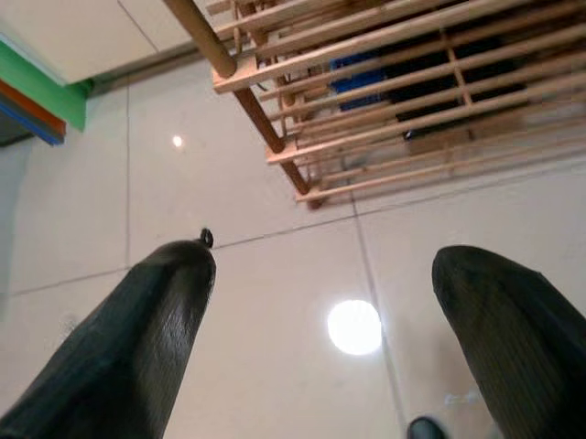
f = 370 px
[INFO] range to the point at column 57, row 276: 88.4 cm
[INFO] the point at column 273, row 18 distance from the point at column 374, row 165: 42.6 cm
[INFO] distance from camera to the point at column 94, row 123: 98.5 cm
